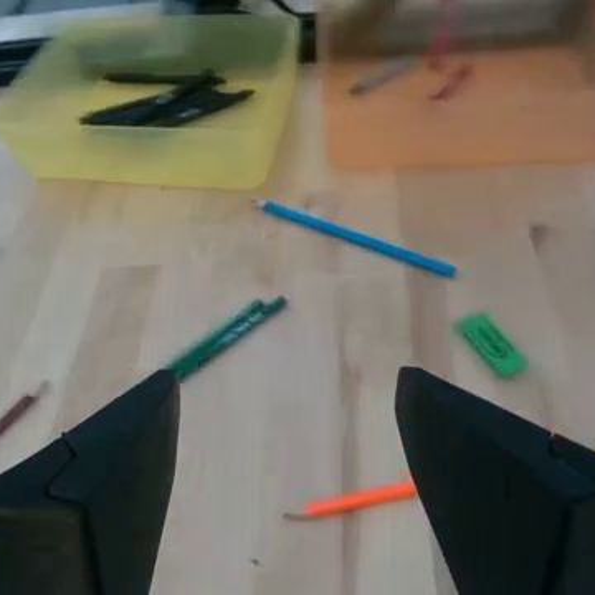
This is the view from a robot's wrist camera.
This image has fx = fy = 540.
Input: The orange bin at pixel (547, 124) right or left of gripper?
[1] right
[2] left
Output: [1] right
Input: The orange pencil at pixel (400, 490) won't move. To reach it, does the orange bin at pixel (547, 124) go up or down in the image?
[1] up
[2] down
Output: [2] down
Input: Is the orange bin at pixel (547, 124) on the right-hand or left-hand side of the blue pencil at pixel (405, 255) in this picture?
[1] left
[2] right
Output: [2] right
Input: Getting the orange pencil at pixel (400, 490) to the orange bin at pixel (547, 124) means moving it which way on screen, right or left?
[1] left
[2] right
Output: [2] right
